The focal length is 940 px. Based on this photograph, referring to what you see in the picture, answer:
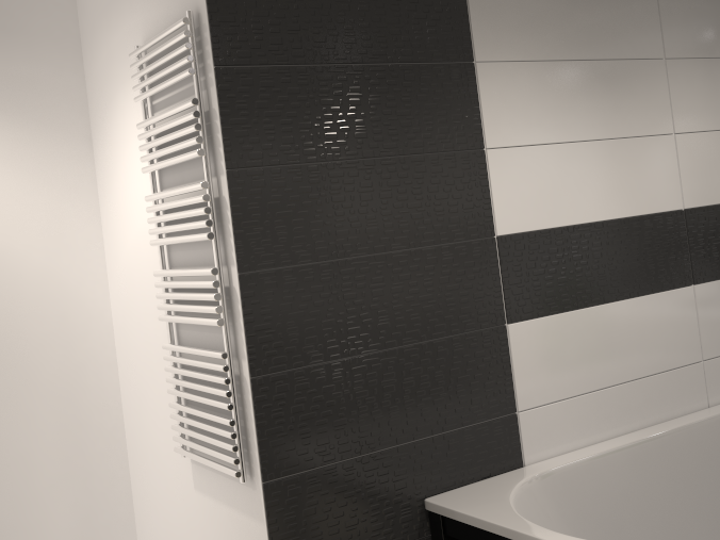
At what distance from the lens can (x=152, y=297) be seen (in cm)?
314

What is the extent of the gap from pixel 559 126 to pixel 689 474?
1268mm

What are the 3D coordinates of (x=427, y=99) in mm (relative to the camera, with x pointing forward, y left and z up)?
(2863, -208, 522)

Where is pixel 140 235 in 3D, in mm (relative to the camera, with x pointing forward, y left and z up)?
(3179, 739, 116)

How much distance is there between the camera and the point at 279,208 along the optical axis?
2.60 meters

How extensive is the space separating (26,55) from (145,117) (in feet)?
2.58

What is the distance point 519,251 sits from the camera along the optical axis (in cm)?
304

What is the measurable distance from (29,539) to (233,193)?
5.45 feet

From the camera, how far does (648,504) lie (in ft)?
10.4

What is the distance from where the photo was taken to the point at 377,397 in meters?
2.75

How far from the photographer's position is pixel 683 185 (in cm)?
346

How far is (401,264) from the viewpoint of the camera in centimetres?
280

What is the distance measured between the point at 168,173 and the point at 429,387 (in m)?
1.02

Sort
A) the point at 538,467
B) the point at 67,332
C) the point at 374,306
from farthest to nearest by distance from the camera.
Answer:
1. the point at 67,332
2. the point at 538,467
3. the point at 374,306

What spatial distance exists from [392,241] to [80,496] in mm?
1594

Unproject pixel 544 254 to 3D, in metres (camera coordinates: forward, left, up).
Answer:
(3.10, -0.61, 0.05)

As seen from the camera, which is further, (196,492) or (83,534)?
(83,534)

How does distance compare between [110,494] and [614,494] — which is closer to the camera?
[614,494]

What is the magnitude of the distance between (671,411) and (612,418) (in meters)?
0.29

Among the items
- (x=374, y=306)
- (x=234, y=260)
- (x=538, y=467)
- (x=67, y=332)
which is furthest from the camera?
(x=67, y=332)

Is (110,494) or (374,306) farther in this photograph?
(110,494)

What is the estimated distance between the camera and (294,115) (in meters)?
2.62

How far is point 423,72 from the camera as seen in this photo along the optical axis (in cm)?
286
